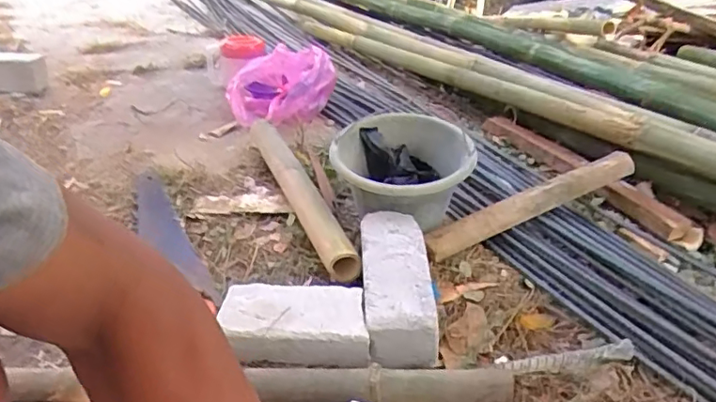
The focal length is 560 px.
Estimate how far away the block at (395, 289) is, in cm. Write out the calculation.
Edge pixels: (393, 212), (406, 368)
Real span ≈ 24.2 cm
Span in pixels = √((406 − 393)² + (368 − 212)²) = 157 px
Distance = focal length × real span ÷ span in pixels = 560 × 24.2 ÷ 157 = 86.3 cm
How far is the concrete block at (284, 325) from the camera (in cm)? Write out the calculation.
Edge pixels: (219, 322), (366, 328)
Real span ≈ 20.9 cm
Span in pixels = √((366 − 219)² + (328 − 322)²) = 147 px
Distance = focal length × real span ÷ span in pixels = 560 × 20.9 ÷ 147 = 79.6 cm
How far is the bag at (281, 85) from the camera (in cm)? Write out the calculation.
Edge pixels: (227, 85), (335, 85)
Real span ≈ 28.9 cm
Span in pixels = 335 − 227 = 108 px
Distance = focal length × real span ÷ span in pixels = 560 × 28.9 ÷ 108 = 149.9 cm
